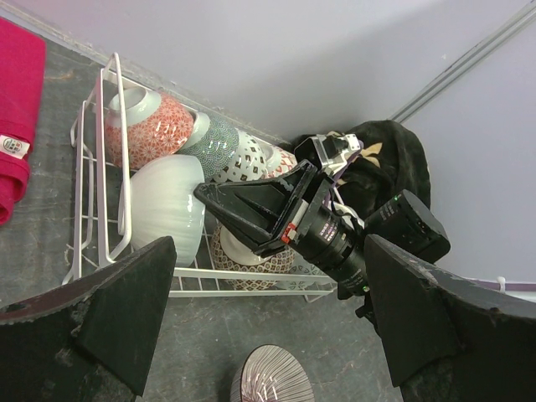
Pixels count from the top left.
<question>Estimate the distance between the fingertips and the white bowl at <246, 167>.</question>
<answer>Approx. 32.5 centimeters</answer>
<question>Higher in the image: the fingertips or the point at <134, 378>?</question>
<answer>The fingertips</answer>
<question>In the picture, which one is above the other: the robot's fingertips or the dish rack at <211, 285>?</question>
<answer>The robot's fingertips</answer>
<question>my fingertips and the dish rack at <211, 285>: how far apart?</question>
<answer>Approx. 32.4 centimeters</answer>
